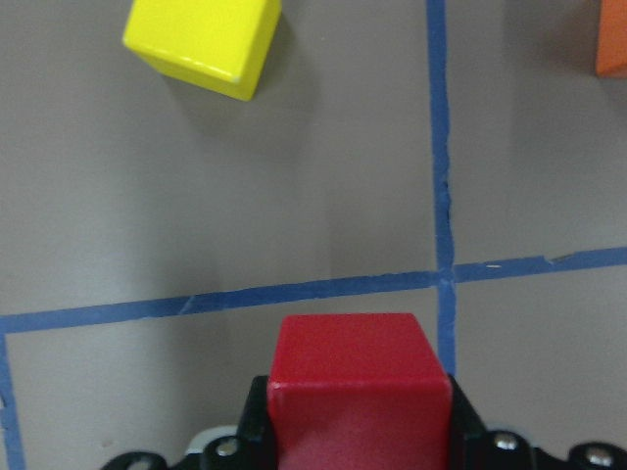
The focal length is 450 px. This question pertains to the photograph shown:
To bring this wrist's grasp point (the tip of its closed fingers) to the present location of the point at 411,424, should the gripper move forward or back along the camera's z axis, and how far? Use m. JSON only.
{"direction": "back", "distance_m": 0.034}

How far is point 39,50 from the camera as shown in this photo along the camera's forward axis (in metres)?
0.223

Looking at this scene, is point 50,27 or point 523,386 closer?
point 50,27

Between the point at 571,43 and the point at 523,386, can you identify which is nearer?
the point at 571,43

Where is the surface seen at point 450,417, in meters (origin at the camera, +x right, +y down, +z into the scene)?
(0.038, 0.052, 0.130)

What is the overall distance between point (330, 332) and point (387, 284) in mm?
97

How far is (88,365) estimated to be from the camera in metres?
0.243

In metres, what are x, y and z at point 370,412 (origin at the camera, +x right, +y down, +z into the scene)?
(0.015, 0.049, 0.125)

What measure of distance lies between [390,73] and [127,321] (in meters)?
0.188

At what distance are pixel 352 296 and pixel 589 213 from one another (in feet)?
0.444

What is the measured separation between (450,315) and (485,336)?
23 millimetres

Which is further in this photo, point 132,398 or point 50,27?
point 132,398

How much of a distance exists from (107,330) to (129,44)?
0.476 feet

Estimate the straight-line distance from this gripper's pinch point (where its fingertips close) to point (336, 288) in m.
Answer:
0.088

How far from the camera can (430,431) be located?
0.416ft

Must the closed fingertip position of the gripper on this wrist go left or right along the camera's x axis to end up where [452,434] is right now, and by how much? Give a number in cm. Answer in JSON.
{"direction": "right", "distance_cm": 2.6}

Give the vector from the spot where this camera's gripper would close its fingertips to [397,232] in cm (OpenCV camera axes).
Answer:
(3.1, -6.0, 8.1)

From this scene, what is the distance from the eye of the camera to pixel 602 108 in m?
0.238

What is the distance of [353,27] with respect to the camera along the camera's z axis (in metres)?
0.228

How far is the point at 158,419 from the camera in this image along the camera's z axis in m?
0.248

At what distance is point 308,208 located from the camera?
0.238m

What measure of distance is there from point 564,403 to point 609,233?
0.099 metres

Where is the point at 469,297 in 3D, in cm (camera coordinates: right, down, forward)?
(8.3, 3.3, 24.7)

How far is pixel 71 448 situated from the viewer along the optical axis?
0.248m

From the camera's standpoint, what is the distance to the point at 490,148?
0.781 feet
